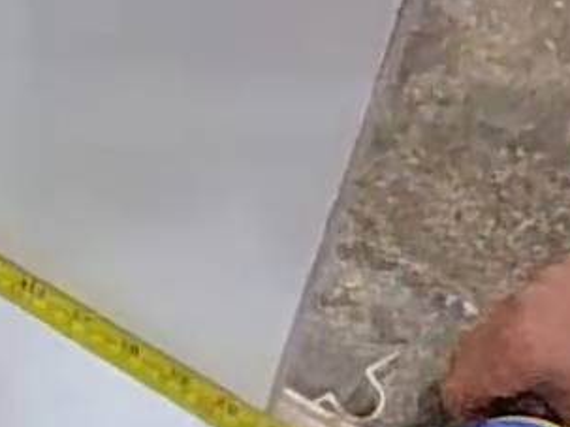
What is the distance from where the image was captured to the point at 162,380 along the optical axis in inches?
20.21

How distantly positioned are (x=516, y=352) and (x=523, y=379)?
0.038 ft

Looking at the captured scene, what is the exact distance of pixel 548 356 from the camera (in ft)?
1.72

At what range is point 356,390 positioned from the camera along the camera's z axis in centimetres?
60.1

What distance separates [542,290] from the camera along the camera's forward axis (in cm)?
54.2

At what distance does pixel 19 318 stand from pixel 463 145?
25.4 centimetres

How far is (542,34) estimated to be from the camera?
2.206 feet

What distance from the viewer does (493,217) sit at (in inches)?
24.80

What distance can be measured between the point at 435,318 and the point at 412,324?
1.2cm

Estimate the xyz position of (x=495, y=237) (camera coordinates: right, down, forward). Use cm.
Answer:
(10.6, 1.3, 62.6)

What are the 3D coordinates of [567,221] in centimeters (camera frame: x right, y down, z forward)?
(14.1, 0.5, 63.0)

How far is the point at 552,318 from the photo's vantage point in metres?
0.53

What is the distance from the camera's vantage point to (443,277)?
2.025 ft

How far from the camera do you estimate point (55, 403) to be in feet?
1.70

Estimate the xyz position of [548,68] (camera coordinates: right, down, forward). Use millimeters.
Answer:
(137, -75, 664)
